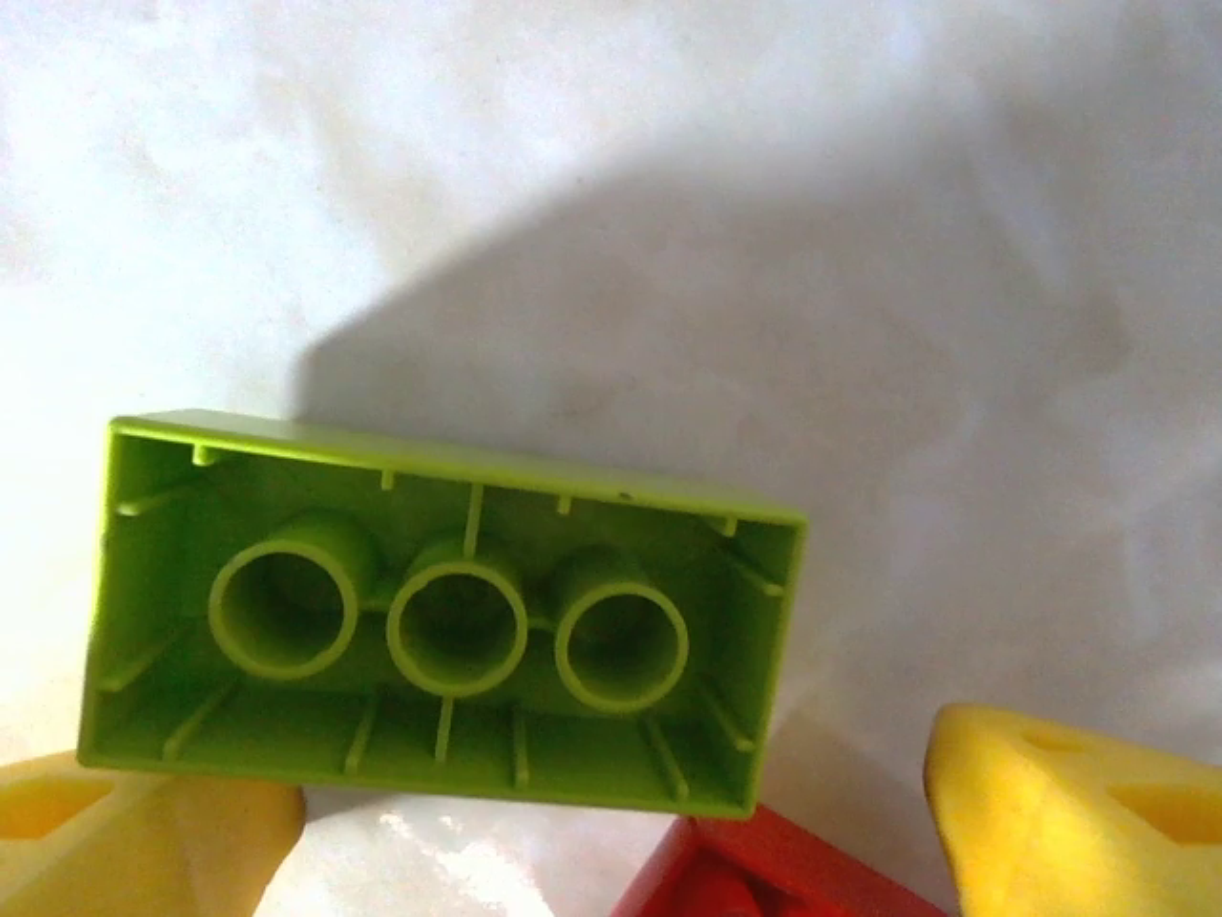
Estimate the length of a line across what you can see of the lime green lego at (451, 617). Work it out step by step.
Physical span ≈ 6.3 cm
Edge pixels: (100, 583), (780, 650)
Span in pixels = √((780 − 100)² + (650 − 583)²) = 683 px
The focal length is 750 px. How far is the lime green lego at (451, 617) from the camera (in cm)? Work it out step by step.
Depth = focal length × physical span ÷ span in pixels = 750 × 6.3 ÷ 683 = 6.9 cm
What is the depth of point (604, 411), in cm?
9.2
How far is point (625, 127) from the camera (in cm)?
8.9
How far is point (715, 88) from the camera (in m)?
0.09
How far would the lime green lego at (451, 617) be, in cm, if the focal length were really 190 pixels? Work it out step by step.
Depth = focal length × physical span ÷ span in pixels = 190 × 6.3 ÷ 683 = 1.8 cm
